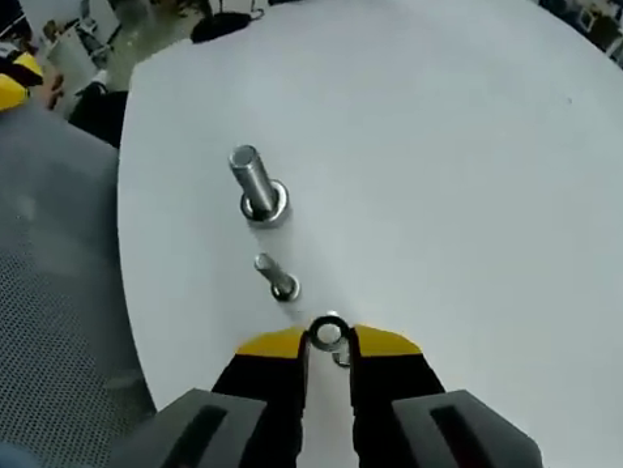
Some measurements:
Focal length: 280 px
Input: How far from the camera would you say the thick steel stud near 256,187 is?
[1] 3.6 centimeters [2] 7.9 centimeters [3] 17.3 centimeters [4] 37.6 centimeters
Output: 3
Input: Determine whether the smaller bolt near 276,275 or the surface at 423,238 is closer to the camera.
[1] the smaller bolt near 276,275 [2] the surface at 423,238
Output: 1
Input: The surface at 365,290 is how far from the camera?
[1] 18.6 centimeters [2] 8.5 centimeters
Output: 1
Input: How far away does the surface at 332,196 sit from the point where this was shot?
[1] 21.8 centimeters [2] 30.7 centimeters [3] 60.9 centimeters [4] 43.3 centimeters
Output: 1
Input: Estimate depth: the surface at 372,352.
[1] 64.0 centimeters [2] 17.1 centimeters [3] 33.1 centimeters [4] 8.8 centimeters
Output: 4
Input: Depth reading at the surface at 465,311?
[1] 36.0 centimeters [2] 8.0 centimeters [3] 17.0 centimeters
Output: 3
Input: How far from the camera would you say the surface at 315,269 is?
[1] 5.3 centimeters [2] 10.1 centimeters [3] 2.7 centimeters [4] 19.6 centimeters
Output: 4
